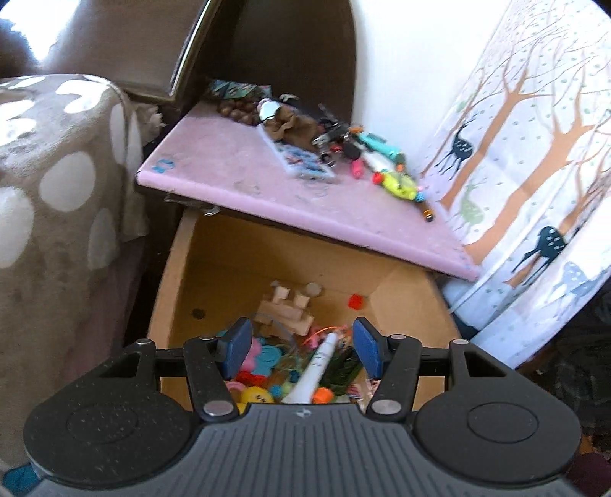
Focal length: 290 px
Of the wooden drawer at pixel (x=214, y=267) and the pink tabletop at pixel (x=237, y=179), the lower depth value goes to the pink tabletop.
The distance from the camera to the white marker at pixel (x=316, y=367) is 34.8 centimeters.
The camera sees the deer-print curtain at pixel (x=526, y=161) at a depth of 33.0 centimeters.
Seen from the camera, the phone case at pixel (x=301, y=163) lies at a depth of 35.5 centimeters.
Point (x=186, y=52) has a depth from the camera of 30.4 centimeters.
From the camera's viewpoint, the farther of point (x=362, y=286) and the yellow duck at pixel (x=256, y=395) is point (x=362, y=286).
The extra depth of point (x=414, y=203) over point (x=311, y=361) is 9.0 centimeters.
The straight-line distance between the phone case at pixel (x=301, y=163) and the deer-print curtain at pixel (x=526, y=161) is 35.4 centimeters.
